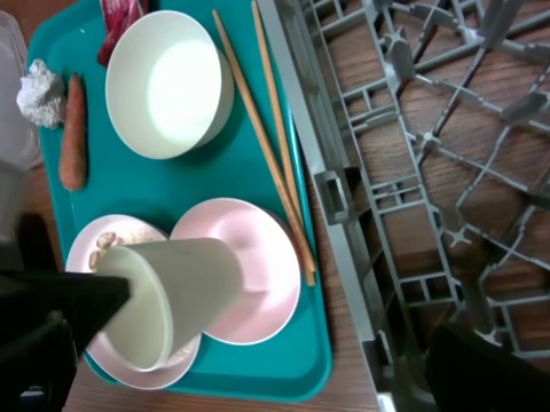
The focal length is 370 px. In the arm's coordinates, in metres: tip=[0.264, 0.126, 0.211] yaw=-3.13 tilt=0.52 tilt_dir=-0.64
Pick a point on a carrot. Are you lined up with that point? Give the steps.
Carrot: at (73, 158)
Going straight down, the gripper lands at: (341, 244)
Offset right in the image ≈ -0.300 m
Offset up in the image ≈ 0.046 m
Image right, in the arm's axes = (cos(yaw), sin(yaw)) = (cos(-3.13), sin(-3.13)) = (-1.000, -0.012)
Image up, in the arm's axes = (-sin(yaw), cos(yaw)) = (0.012, -1.000)
Move = offset right × image right + offset up × image up = -0.300 × (-1.000, -0.012) + 0.046 × (0.012, -1.000) = (0.301, -0.042) m
New position = tip + move = (0.264, 0.126) + (0.301, -0.042) = (0.565, 0.084) m
Length of the move = √(0.301² + (-0.042)²) = 0.304 m
Lined up (within 0.02 m)? 0.304 ≥ 0.02, so no
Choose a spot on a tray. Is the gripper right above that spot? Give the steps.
Tray: at (142, 188)
Going straight down, the gripper lands at: (341, 244)
Offset right in the image ≈ -0.223 m
Offset up in the image ≈ 0.016 m
Image right, in the arm's axes = (cos(yaw), sin(yaw)) = (cos(-3.13), sin(-3.13)) = (-1.000, -0.012)
Image up, in the arm's axes = (-sin(yaw), cos(yaw)) = (0.012, -1.000)
Move = offset right × image right + offset up × image up = -0.223 × (-1.000, -0.012) + 0.016 × (0.012, -1.000) = (0.223, -0.013) m
New position = tip + move = (0.264, 0.126) + (0.223, -0.013) = (0.487, 0.113) m
Length of the move = √(0.223² + (-0.013)²) = 0.223 m
Lined up (within 0.02 m)? 0.223 ≥ 0.02, so no
